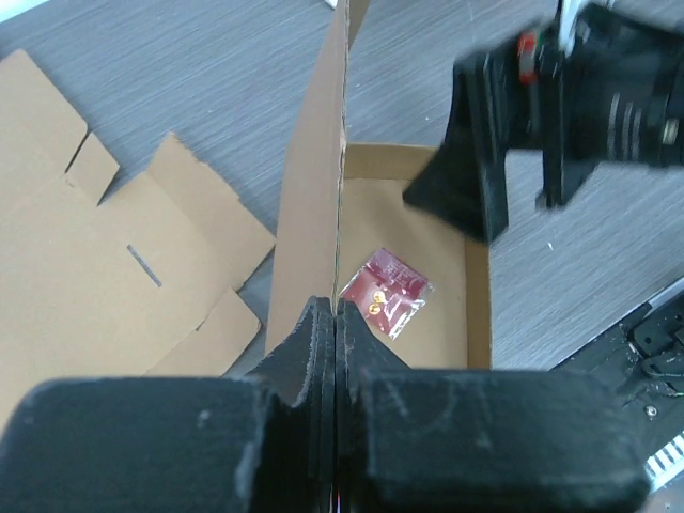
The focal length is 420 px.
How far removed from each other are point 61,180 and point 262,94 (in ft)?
0.80

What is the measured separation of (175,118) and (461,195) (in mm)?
380

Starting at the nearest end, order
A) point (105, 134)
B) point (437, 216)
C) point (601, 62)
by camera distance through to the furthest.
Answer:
1. point (601, 62)
2. point (437, 216)
3. point (105, 134)

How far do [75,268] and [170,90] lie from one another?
0.23 meters

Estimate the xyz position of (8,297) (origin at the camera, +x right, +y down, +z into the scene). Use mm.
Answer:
(-346, 40, 428)

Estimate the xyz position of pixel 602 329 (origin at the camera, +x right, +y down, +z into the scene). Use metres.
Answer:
(0.254, 0.070, 0.408)

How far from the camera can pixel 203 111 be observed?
1.590ft

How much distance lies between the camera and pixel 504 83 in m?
0.19

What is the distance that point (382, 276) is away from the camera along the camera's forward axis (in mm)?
424

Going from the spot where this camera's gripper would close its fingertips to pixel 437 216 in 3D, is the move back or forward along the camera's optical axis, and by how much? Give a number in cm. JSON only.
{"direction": "forward", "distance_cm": 11.2}

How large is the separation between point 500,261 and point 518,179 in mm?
97

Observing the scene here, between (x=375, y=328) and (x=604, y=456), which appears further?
(x=375, y=328)

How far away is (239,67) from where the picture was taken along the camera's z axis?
0.50m

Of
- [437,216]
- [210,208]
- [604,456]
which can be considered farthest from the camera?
[210,208]

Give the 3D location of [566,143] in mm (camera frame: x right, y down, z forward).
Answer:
(109, -56, 202)

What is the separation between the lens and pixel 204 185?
45.1 centimetres

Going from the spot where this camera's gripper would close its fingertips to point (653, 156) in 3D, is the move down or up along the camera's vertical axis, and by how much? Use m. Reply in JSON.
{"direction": "up", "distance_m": 0.063}

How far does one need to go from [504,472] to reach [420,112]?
0.49 m

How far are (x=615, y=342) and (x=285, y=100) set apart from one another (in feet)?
1.42

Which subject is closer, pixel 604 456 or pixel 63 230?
pixel 604 456

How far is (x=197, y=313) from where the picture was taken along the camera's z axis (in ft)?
1.37

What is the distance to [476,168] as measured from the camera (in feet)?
0.72

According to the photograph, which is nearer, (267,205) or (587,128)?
(587,128)

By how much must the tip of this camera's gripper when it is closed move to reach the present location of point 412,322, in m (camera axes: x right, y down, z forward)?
(0.071, 0.044, 0.264)

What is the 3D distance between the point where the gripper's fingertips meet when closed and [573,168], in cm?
15.2

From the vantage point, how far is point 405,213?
444 millimetres

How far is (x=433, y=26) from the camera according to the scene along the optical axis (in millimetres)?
511
